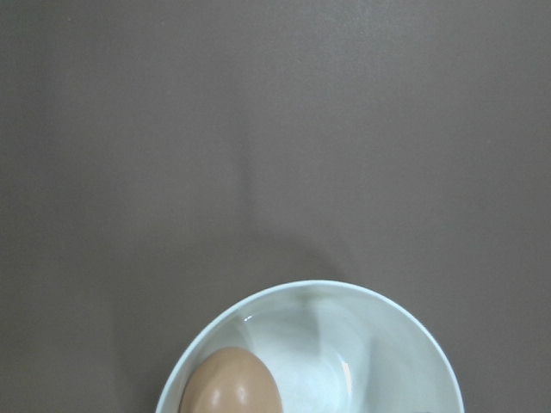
what is distance between the egg at (230, 383) and the surface at (360, 60)
Answer:
approximately 16.7cm
Range to the egg at (230, 383)?
Answer:
approximately 15.6cm
What's the range from the camera to the surface at (451, 192)?
Answer:
approximately 21.4cm
Please tell me the depth of the surface at (163, 309) as seen from the camera.
Answer:
approximately 18.7cm
How far does the camera sit from the surface at (360, 60)?
Answer:
approximately 21.0cm
i need the depth for the surface at (318, 302)
Answer:
approximately 18.6cm
Does the surface at (111, 259) sit beyond the 10cm mark from the camera?
Answer:
yes
